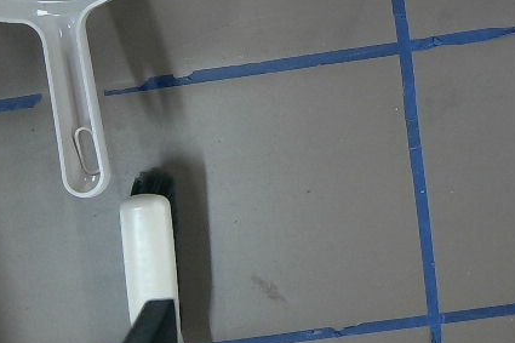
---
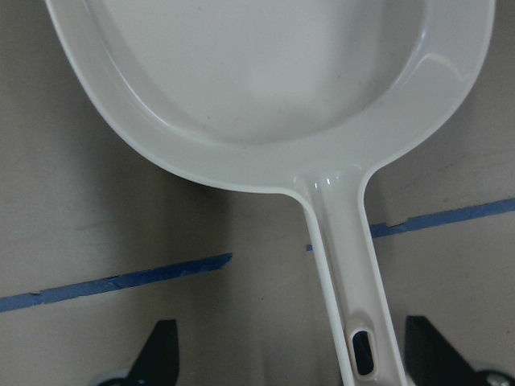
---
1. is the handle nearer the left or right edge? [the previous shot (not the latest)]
left
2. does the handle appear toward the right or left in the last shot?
right
